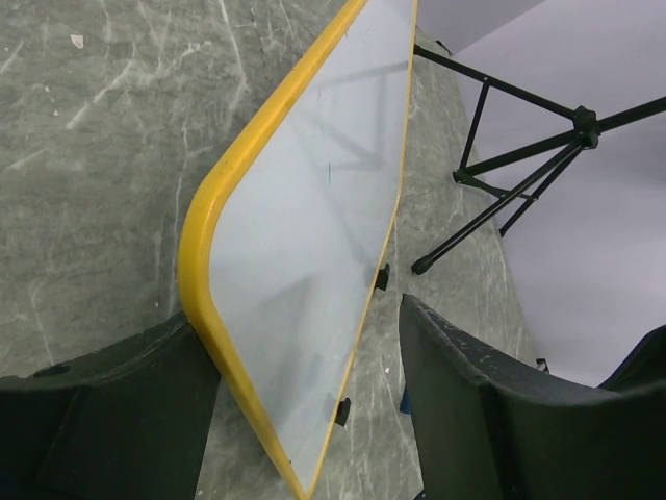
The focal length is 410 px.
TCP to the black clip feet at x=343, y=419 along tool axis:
3.6 centimetres
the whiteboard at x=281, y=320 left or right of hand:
left
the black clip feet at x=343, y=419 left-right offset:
1.7 centimetres to the right
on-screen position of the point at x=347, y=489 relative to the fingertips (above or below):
below
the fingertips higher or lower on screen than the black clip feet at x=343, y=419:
higher
